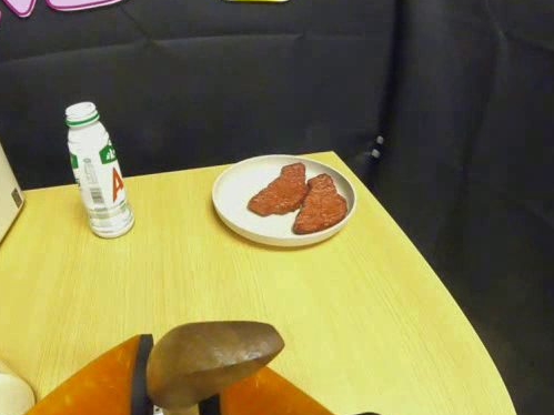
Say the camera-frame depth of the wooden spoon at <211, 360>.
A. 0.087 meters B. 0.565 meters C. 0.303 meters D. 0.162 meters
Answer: A. 0.087 meters
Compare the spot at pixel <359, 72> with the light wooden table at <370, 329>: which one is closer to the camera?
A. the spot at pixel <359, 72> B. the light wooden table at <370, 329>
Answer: B. the light wooden table at <370, 329>
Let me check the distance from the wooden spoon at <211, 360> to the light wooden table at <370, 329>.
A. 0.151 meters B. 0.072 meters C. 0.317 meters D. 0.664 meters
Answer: C. 0.317 meters
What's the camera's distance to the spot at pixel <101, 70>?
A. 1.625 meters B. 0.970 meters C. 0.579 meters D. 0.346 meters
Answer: C. 0.579 meters
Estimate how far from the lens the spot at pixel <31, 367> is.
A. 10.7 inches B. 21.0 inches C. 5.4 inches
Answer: A. 10.7 inches
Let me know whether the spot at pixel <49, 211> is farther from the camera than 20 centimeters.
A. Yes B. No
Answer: A. Yes
